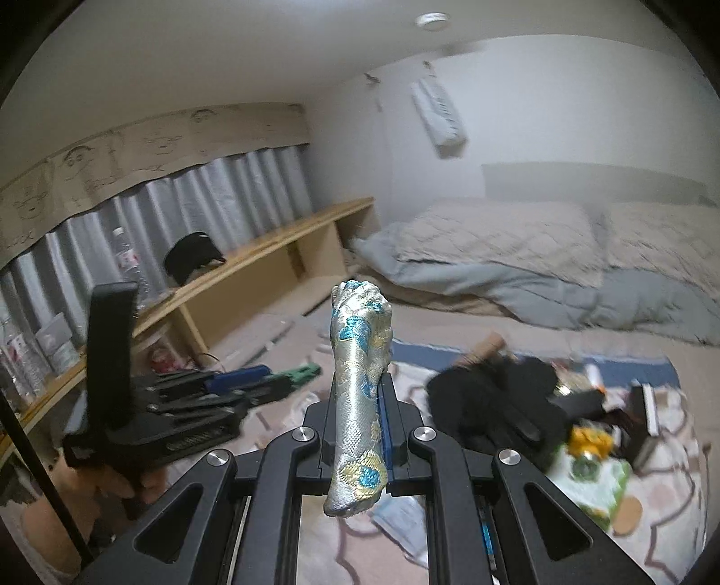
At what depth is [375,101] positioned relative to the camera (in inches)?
40.63

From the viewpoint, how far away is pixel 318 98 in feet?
3.764

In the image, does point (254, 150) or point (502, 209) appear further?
point (254, 150)

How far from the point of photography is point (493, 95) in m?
0.774

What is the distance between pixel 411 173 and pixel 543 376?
3.533 feet

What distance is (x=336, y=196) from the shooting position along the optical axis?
1.428 meters

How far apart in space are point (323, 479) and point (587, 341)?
757 mm

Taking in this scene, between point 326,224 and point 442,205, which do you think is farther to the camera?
point 326,224

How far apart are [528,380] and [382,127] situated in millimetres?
1214

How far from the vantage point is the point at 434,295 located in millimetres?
878

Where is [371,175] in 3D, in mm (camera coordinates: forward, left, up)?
(1264, -45, 664)

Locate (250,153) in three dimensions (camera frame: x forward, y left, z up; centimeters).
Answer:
(104.1, 50.4, 70.4)

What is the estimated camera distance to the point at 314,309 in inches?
41.48

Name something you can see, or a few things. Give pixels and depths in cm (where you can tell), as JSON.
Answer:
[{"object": "peg", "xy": [304, 373], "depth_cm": 21.1}, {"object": "green tissue pack", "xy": [595, 486]}, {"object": "silver brocade pouch", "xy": [360, 342]}]

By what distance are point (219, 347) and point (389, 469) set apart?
39.56 inches

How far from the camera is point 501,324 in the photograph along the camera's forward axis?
727 mm

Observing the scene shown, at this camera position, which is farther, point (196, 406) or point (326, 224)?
point (326, 224)

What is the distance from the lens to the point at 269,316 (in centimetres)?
104.9
